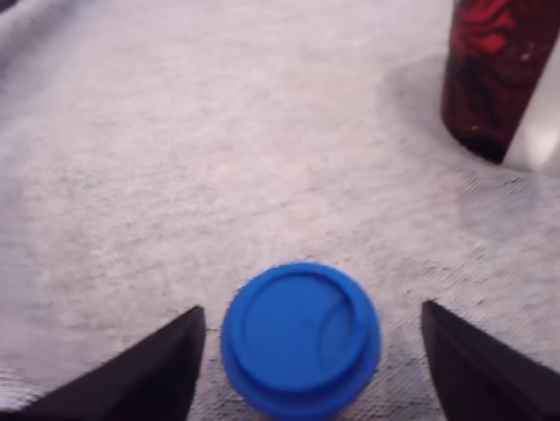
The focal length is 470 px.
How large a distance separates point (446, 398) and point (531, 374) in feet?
0.102

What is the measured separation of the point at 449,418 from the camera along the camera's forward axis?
113 mm

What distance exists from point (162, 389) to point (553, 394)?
0.077 meters

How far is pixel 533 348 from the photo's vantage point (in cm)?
14.3

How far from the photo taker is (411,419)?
134mm

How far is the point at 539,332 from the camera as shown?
146 millimetres

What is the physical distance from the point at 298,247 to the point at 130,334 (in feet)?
0.213

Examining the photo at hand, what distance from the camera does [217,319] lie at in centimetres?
15.9

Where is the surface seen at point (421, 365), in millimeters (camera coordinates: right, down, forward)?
(43, 48, 143)

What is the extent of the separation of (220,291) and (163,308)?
0.020 meters

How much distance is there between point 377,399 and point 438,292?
0.043 meters

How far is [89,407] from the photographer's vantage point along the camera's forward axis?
0.083 metres

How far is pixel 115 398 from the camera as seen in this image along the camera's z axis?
0.086 metres

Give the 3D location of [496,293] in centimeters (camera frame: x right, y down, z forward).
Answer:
(7.3, 2.8, 15.6)

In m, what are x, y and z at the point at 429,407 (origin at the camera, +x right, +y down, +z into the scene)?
(0.043, 0.057, 0.135)

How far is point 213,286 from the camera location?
16.7 cm

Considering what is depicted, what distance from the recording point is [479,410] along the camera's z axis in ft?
0.318
